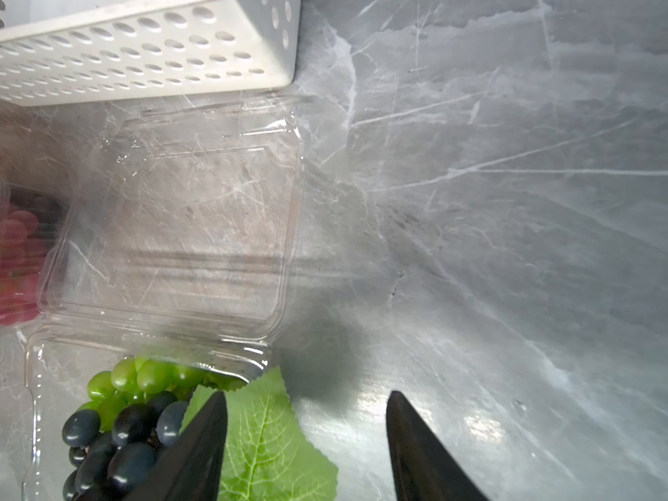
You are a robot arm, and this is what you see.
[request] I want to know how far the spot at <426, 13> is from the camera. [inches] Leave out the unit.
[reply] 6.5
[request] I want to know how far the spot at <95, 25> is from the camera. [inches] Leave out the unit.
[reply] 4.8
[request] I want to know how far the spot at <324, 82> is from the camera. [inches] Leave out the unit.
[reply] 7.0
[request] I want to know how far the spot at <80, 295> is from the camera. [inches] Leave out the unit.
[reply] 8.9
